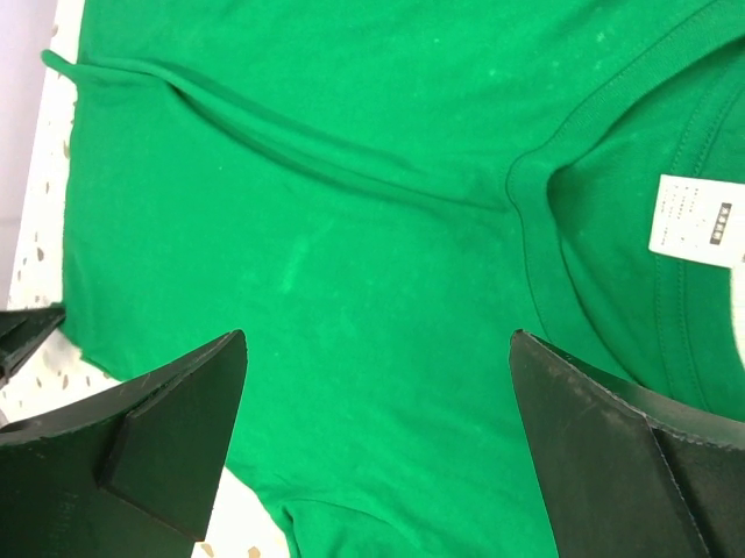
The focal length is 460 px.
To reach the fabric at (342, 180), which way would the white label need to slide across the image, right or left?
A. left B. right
A.

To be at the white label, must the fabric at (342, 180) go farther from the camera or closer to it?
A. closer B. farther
A.

